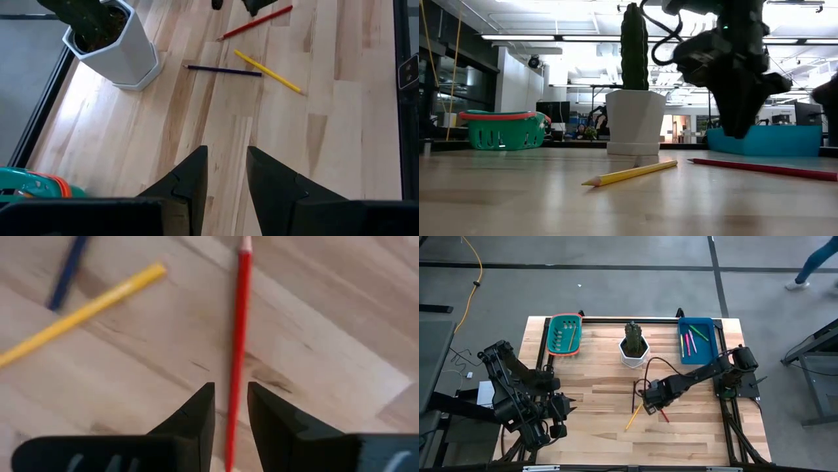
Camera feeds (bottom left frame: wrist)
Going 20 millimetres along the direction the fingers point: short of the red pencil at pixel (239, 328) still? Write 1 for yes and 0 for no.
1
To reach the yellow pencil at pixel (86, 309), how far do I go left or right, up or down, forward or back?
It's 95 millimetres left, 35 millimetres up and 45 millimetres forward.
To line the hand up with the red pencil at pixel (239, 328), how far left or right, and how far up or down?
Needs 6 millimetres right and 24 millimetres up to point at the red pencil at pixel (239, 328).
